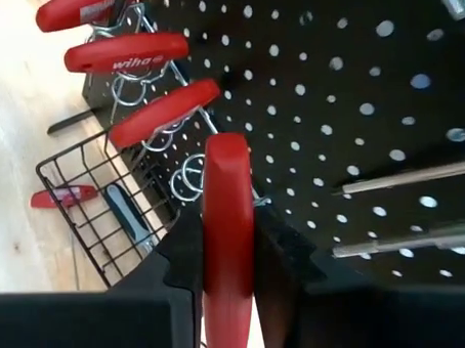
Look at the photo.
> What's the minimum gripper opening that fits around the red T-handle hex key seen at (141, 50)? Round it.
2 cm
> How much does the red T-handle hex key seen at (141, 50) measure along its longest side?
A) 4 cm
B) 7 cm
B
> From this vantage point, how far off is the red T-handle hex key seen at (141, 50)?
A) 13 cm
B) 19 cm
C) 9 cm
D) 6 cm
B
